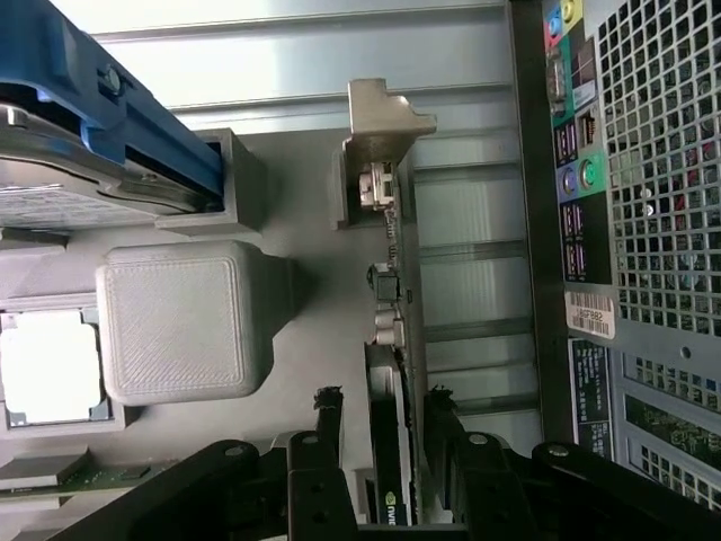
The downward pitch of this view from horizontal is 87 degrees.
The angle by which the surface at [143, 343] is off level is 3 degrees.
